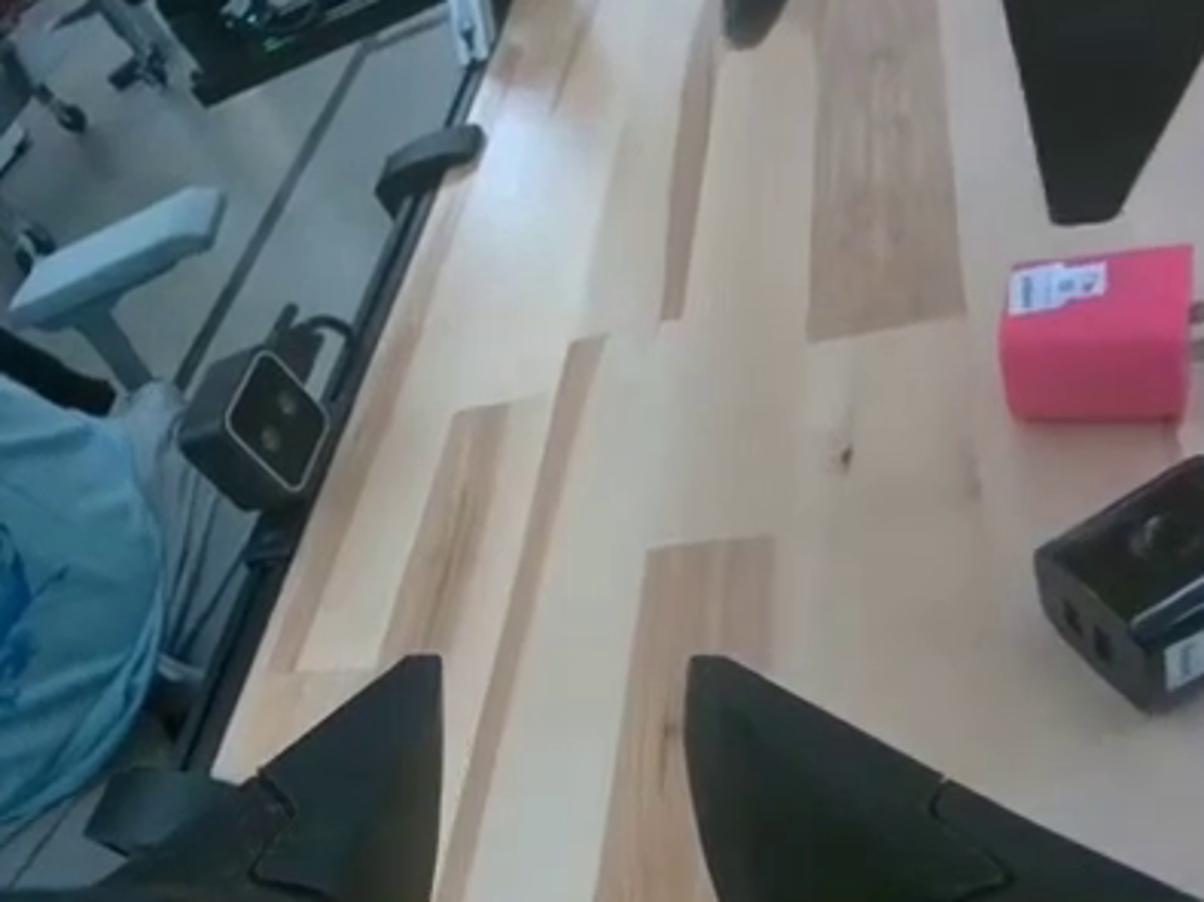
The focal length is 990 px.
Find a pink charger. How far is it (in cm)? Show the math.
Position in the image: (1101, 312)
Edge pixels: (1139, 251), (1139, 419)
Apparent span = 419 - 251 = 168 px
Actual span ≈ 4.0 cm
Distance from the camera = focal length · actual span / apparent span = 990 · 4.0 / 168 = 23.6 cm
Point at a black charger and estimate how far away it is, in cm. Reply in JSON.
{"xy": [1184, 580], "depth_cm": 18.6}
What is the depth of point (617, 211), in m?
0.41
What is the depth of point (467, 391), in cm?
38.4
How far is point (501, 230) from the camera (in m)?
0.45
